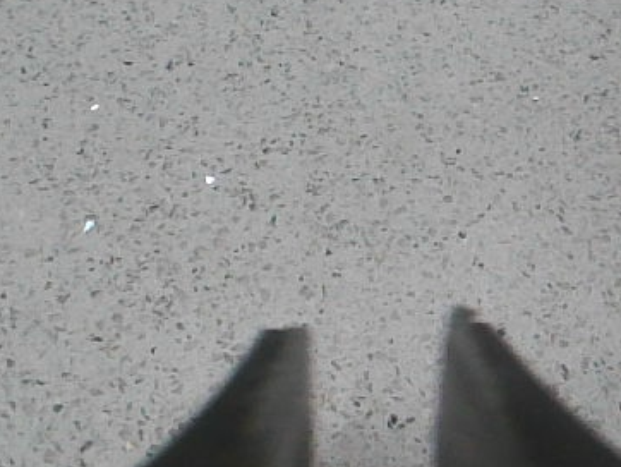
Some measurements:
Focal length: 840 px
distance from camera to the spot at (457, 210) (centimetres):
25.9
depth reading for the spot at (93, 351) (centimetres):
23.5
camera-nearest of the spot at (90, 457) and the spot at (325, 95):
spot at (90, 457)
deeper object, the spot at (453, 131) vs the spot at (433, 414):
spot at (453, 131)
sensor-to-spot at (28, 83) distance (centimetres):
28.6
